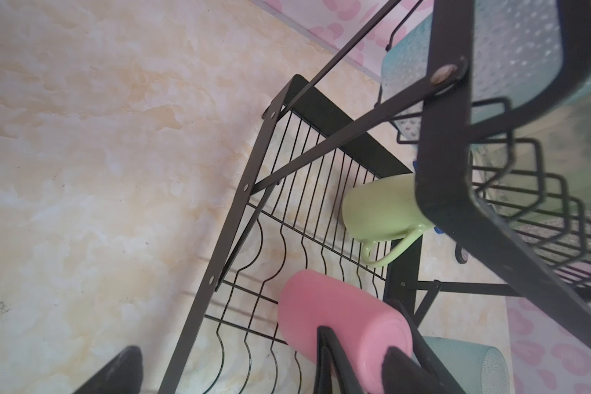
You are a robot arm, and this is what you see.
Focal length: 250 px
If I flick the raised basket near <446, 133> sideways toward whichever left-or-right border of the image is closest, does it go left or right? right
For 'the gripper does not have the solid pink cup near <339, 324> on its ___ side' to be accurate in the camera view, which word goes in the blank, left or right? left
